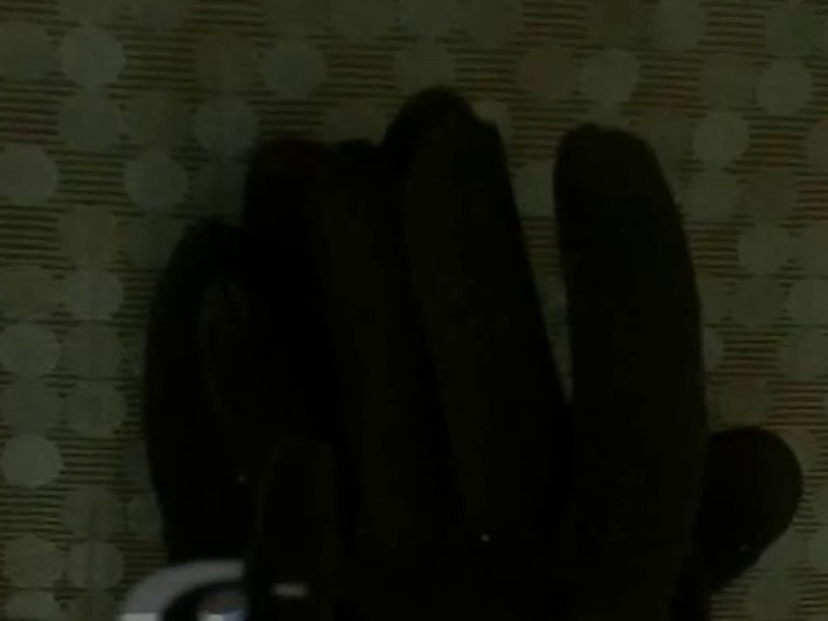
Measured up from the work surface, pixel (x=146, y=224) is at 0 centimetres.
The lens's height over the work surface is 29 centimetres.
